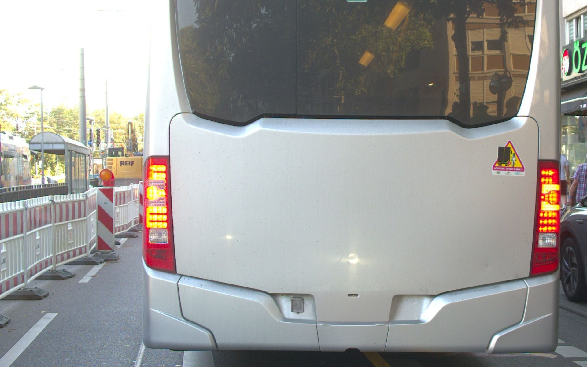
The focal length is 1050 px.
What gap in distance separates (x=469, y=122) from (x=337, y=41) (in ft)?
2.96

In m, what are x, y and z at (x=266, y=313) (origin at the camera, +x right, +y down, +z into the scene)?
(-0.14, 0.77, 6.07)

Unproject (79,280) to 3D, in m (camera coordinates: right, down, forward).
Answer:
(-2.83, 1.33, 13.98)

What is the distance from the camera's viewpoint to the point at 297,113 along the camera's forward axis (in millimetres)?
6059

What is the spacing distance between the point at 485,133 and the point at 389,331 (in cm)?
127

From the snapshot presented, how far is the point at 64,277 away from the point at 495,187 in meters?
9.03

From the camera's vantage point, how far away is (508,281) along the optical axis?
6.09 metres

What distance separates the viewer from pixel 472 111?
19.9 feet

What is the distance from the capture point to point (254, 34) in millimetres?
6078

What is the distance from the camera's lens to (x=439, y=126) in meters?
6.15

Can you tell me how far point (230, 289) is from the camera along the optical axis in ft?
20.1

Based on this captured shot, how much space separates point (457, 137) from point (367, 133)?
524 mm

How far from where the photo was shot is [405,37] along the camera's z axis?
239 inches

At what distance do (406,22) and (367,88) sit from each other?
1.48 ft

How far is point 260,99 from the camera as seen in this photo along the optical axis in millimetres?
6051

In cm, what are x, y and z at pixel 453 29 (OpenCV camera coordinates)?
(93, -86, 603)

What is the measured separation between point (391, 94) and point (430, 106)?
0.83 ft

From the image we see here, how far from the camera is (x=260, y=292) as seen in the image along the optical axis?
6.10 metres
